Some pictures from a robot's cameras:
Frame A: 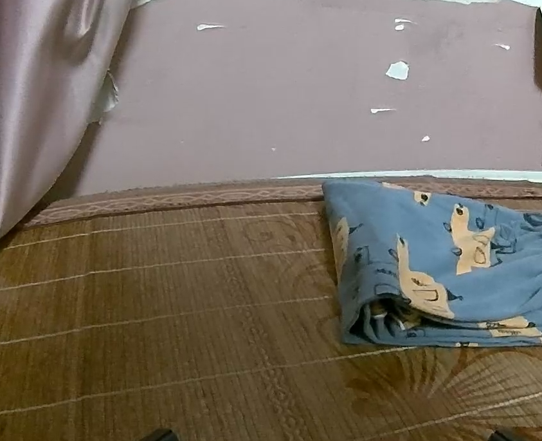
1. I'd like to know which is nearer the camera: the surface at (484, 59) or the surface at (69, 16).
The surface at (69, 16) sits closer.
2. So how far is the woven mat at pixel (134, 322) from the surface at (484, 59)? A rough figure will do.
They're about 20 in apart.
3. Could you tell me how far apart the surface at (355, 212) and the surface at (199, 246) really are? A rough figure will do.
roughly 5 in
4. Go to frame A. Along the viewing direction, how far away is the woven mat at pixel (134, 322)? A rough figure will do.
11 in, roughly.
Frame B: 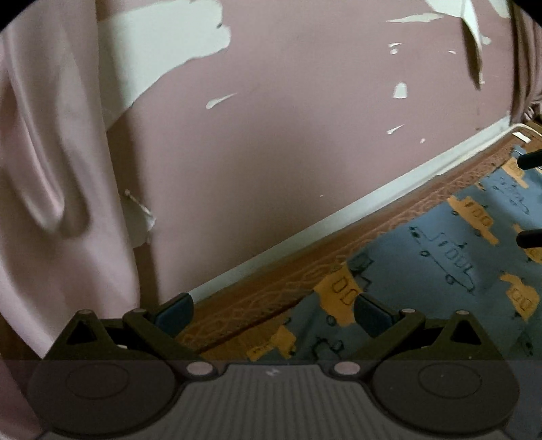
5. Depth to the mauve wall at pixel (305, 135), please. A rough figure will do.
10 in or so.
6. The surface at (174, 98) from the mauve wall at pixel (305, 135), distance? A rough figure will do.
About 5 in.
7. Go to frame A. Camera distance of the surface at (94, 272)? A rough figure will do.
Around 13 in.
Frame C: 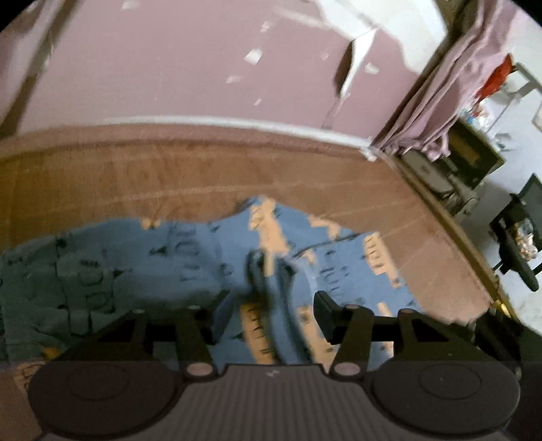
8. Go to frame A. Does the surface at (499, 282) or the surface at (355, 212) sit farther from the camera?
It's the surface at (355, 212).
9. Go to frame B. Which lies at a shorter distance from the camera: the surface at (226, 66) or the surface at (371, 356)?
That's the surface at (371, 356).
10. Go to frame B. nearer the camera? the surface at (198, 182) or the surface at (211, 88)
The surface at (211, 88), I think.
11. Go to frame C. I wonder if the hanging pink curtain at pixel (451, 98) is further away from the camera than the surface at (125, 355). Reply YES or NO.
YES
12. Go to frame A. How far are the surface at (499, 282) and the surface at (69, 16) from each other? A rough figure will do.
It's about 15 in.
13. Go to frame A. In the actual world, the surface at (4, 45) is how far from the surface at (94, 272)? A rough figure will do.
It comes to 8 in.
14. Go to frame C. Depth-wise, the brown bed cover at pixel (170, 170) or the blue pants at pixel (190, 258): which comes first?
The blue pants is closer to the camera.
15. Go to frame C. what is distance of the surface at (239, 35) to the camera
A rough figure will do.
Close to 11 in.
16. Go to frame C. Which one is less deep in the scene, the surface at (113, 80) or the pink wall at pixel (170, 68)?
I'd say the surface at (113, 80).
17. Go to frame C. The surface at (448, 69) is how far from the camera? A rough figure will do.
Approximately 20 in.
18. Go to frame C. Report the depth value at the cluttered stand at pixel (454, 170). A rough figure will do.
About 29 in from the camera.
